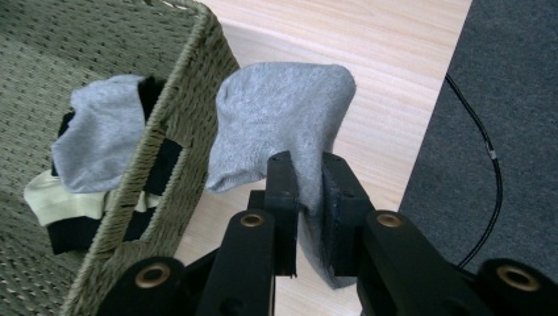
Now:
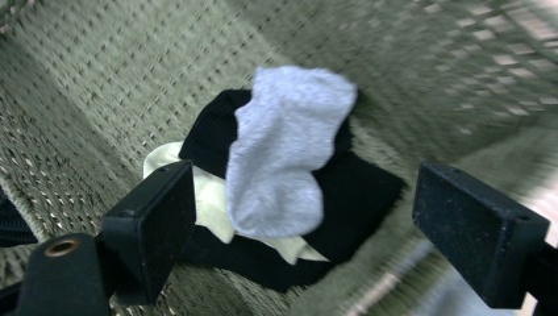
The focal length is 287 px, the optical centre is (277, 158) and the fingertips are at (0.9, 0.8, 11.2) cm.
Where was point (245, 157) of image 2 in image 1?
[63, 145]
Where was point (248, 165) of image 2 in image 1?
[71, 150]
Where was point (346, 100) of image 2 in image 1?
[132, 86]
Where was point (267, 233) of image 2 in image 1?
[95, 187]
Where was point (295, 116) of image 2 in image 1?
[105, 110]
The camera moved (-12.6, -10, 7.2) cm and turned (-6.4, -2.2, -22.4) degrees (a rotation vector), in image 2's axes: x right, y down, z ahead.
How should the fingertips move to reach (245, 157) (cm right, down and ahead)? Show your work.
In image 1: (63, 145)
Lens distortion: small
With the camera's turn undone = (63, 145) rotated by (6.4, 2.2, 22.4) degrees = (101, 35)
Disparity in x = 101 − 245 = -144 px
Pixels from centre = 101 − 277 = -176 px
Depth = (focal length × move right − pixels from centre × move ahead) / disparity = (287 × (-12.6) − (-176) × 7.2) / (-144) = (-3616.2 − (-1267.2)) / (-144) = -2349 / (-144) = 16.3 cm
Right of the camera = (x − centre x) × depth / focal length = (245 − 277) × 16.3 / 287 = -1.8 cm
Down from the camera = (y − centre y) × depth / focal length = (157 − 158) × 16.3 / 287 = -0.1 cm
Offset = (right, down, depth) − fingertips = (-1.8, -0.1, 16.3) − (0.9, 0.8, 11.2) = (-2.7, -0.9, 5.1) cm
Would closing now pinch that exact spot? no
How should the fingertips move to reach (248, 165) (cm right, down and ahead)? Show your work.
In image 1: (71, 150)
Lens distortion: small
With the camera's turn undone = (71, 150) rotated by (6.4, 2.2, 22.4) degrees = (107, 43)
Disparity in x = 107 − 248 = -141 px
Pixels from centre = 107 − 277 = -170 px
Depth = (focal length × move right − pixels from centre × move ahead) / disparity = (287 × (-12.6) − (-170) × 7.2) / (-141) = (-3616.2 − (-1224)) / (-141) = -2392.2 / (-141) = 17.0 cm
Right of the camera = (x − centre x) × depth / focal length = (248 − 277) × 17.0 / 287 = -1.7 cm
Down from the camera = (y − centre y) × depth / focal length = (165 − 158) × 17.0 / 287 = 0.4 cm
Offset = (right, down, depth) − fingertips = (-1.7, 0.4, 17.0) − (0.9, 0.8, 11.2) = (-2.6, -0.4, 5.8) cm
Would closing now pinch that exact spot? no
